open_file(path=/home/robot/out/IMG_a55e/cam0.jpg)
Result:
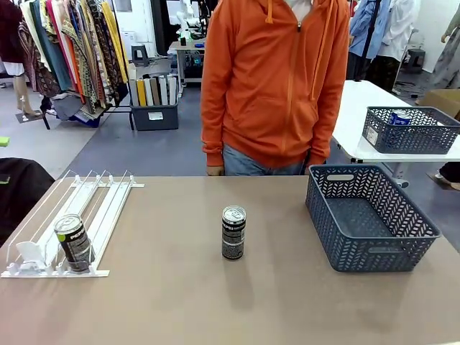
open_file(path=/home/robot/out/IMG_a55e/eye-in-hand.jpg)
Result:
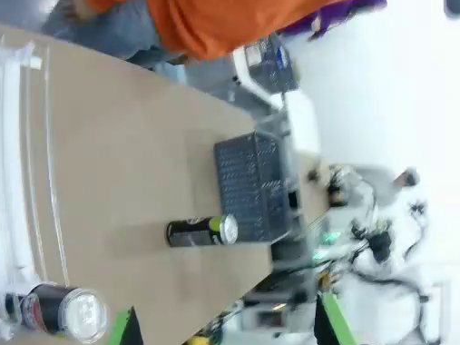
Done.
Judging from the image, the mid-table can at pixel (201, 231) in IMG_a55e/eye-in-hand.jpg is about 0.150 metres long.
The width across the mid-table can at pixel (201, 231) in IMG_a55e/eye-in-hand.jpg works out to 0.052 metres.
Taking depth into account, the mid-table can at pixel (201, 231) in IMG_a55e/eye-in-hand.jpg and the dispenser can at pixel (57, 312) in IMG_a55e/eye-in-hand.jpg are 0.375 metres apart.
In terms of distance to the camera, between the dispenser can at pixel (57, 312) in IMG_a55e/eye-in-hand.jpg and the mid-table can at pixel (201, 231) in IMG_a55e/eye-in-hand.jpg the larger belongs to the mid-table can.
